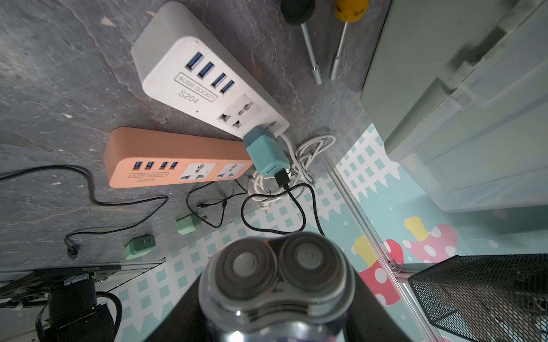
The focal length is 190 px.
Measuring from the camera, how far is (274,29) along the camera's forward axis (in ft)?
0.524

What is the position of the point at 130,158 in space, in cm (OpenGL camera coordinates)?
(-12.1, 0.6, -15.9)

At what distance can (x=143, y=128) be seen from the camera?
0.585ft

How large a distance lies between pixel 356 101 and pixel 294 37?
0.719 ft

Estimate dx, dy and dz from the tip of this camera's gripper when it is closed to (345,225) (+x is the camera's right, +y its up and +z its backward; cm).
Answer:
(28.4, -17.8, -69.5)

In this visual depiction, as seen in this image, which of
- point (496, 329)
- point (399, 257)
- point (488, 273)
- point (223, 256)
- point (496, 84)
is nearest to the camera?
point (223, 256)

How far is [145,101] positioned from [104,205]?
168mm

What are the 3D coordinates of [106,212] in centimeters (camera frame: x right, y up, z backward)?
(-23.1, -5.9, -26.0)

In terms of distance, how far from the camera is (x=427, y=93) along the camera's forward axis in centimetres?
18.0

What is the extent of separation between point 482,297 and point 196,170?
1.438 ft

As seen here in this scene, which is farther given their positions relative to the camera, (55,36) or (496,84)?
(496,84)

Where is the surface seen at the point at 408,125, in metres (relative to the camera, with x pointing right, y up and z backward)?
(0.155, 0.045, -0.226)

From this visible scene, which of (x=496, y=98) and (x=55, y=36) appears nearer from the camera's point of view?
(x=55, y=36)

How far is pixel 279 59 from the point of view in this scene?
18.8 centimetres

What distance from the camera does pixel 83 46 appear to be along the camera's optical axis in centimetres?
11.1

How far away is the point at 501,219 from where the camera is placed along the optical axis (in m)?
0.375

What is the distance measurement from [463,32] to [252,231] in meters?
0.732

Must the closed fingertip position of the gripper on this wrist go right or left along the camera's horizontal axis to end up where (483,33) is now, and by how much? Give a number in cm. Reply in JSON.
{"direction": "right", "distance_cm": 12.9}

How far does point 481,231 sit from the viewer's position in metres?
0.416

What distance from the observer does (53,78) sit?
0.117m

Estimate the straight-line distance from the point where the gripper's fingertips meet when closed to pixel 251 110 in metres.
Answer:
0.134

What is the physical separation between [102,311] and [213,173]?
1.247ft

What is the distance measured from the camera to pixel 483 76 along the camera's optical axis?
126 millimetres

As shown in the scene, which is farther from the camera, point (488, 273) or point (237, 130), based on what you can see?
point (488, 273)

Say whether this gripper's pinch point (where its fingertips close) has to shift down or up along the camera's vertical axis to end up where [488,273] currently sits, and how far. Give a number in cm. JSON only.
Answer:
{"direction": "down", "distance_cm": 11.1}

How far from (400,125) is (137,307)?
865mm

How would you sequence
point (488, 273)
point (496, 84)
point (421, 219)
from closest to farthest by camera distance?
point (496, 84) < point (488, 273) < point (421, 219)
